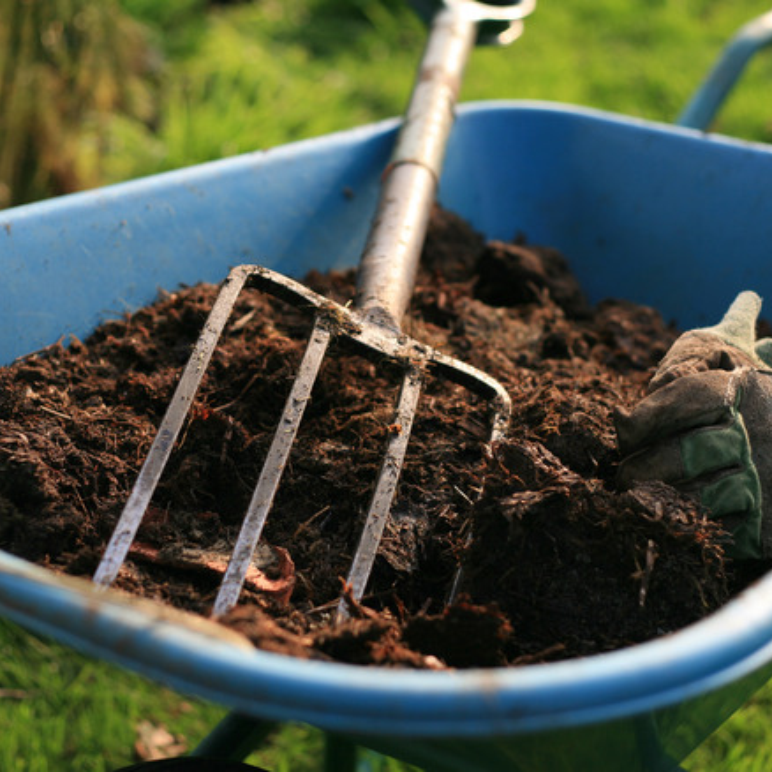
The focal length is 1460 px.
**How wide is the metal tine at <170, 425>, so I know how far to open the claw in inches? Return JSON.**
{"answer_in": 0.4}

